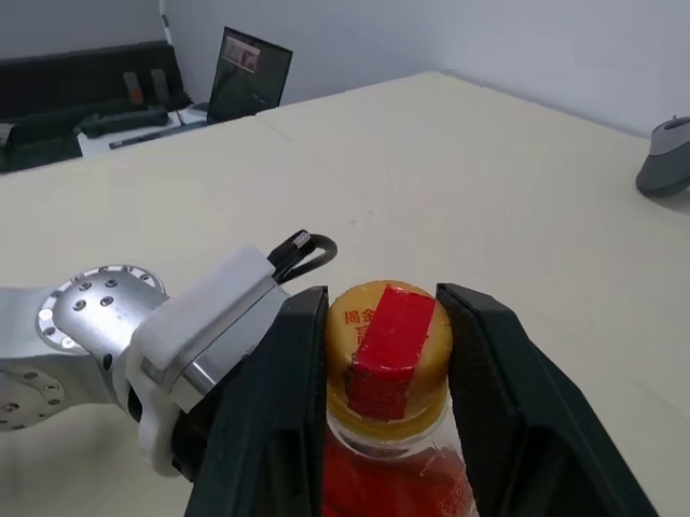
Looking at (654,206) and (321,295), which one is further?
(654,206)

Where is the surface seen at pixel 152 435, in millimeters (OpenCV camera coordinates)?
(-66, 62, 149)

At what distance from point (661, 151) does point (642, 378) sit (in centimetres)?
25.2

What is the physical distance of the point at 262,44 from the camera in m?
0.887

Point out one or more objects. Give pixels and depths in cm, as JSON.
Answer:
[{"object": "yellow-red cap", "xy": [389, 343], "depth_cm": 8.2}]

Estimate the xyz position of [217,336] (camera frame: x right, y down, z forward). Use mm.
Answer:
(-37, 24, 130)

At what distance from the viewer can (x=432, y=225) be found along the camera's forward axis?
0.434 metres

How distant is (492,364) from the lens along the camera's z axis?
0.067 meters

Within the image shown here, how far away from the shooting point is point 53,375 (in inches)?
7.46

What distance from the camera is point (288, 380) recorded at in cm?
6.5

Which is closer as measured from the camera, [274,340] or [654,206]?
[274,340]

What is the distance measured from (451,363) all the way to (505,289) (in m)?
0.294

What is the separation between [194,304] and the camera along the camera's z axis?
0.421 ft

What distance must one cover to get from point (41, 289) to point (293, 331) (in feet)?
0.638

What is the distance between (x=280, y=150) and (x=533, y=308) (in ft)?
1.281

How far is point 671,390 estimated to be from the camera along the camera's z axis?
0.907 feet

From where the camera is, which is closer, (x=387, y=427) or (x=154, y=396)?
(x=387, y=427)

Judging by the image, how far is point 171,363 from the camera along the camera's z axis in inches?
4.83
